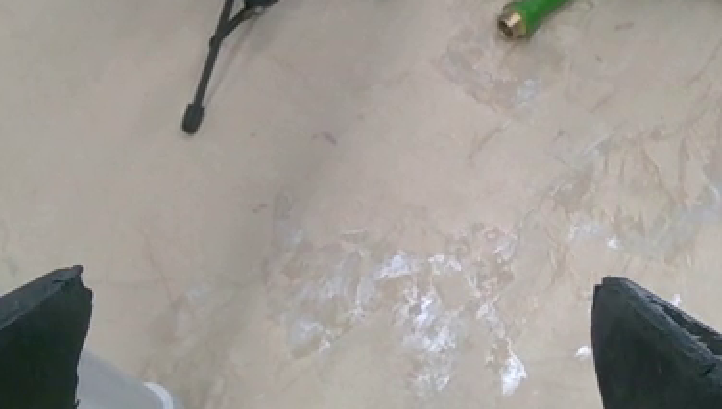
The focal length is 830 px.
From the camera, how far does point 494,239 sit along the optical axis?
1.832 ft

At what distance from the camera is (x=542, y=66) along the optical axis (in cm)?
60.6

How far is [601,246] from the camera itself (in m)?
0.551

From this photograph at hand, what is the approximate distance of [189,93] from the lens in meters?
0.621

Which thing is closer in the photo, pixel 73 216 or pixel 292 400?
pixel 292 400

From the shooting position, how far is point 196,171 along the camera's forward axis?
0.595m

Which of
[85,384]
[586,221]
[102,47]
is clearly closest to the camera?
[85,384]

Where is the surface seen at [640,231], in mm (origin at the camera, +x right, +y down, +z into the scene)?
(189, 18, 553)

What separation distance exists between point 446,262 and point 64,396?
43.2 centimetres

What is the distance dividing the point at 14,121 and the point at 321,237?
254 mm

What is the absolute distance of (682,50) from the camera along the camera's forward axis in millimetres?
602

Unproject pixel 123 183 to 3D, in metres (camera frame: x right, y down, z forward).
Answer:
(-0.170, -0.016, 0.596)

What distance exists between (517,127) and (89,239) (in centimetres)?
31.2

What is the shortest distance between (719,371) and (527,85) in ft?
1.712

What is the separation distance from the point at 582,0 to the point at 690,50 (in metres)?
0.089

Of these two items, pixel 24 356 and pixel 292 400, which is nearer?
pixel 24 356

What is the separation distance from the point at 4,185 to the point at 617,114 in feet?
1.462

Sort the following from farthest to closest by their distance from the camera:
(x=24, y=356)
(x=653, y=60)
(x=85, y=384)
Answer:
1. (x=653, y=60)
2. (x=85, y=384)
3. (x=24, y=356)

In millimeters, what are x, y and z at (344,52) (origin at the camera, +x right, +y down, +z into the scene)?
(-12, -116, 624)

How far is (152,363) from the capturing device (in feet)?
1.788

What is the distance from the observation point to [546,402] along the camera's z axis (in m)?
0.517

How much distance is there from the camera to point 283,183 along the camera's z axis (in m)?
0.587
